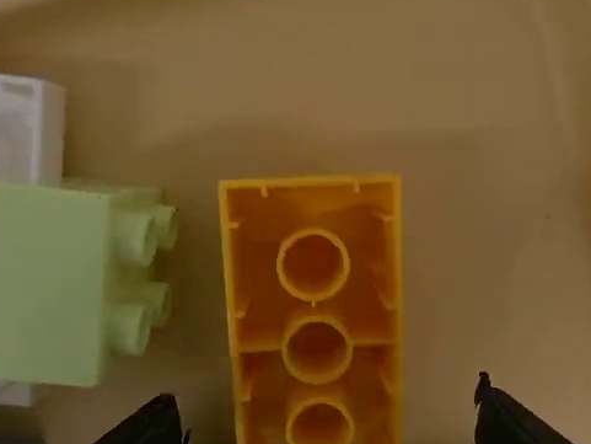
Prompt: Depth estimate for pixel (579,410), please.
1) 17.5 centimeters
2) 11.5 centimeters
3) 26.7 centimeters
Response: 2) 11.5 centimeters

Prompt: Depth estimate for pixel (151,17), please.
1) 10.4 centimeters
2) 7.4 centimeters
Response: 1) 10.4 centimeters

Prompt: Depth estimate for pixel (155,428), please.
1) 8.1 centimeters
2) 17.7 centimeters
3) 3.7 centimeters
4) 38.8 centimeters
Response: 1) 8.1 centimeters

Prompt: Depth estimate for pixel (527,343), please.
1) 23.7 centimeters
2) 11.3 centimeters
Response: 2) 11.3 centimeters

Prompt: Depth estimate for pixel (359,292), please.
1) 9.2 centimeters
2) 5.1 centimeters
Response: 1) 9.2 centimeters

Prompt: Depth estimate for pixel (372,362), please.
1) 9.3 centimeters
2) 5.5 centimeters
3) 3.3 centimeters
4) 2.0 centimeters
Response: 1) 9.3 centimeters

